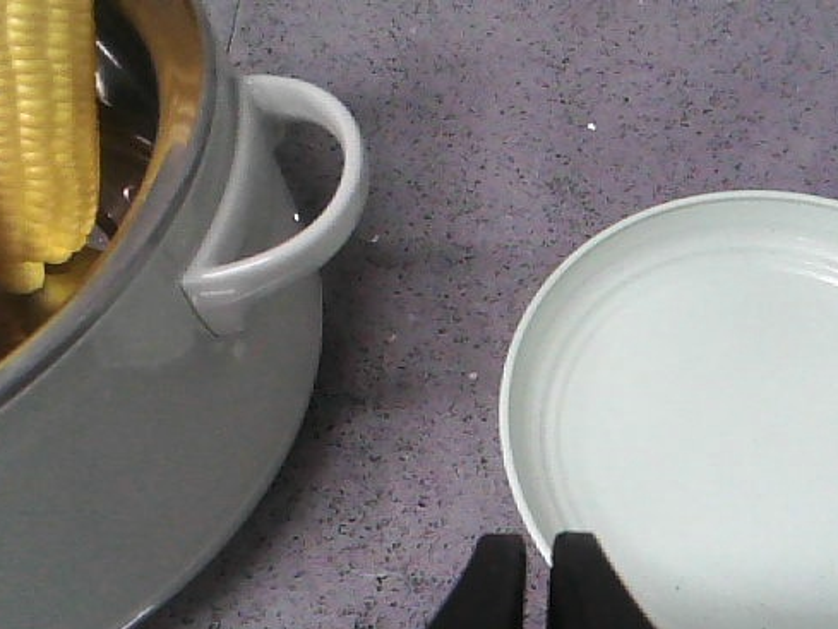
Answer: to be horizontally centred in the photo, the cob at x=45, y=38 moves right.
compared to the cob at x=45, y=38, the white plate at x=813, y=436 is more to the right in this shot.
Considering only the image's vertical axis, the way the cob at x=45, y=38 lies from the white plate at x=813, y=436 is up.
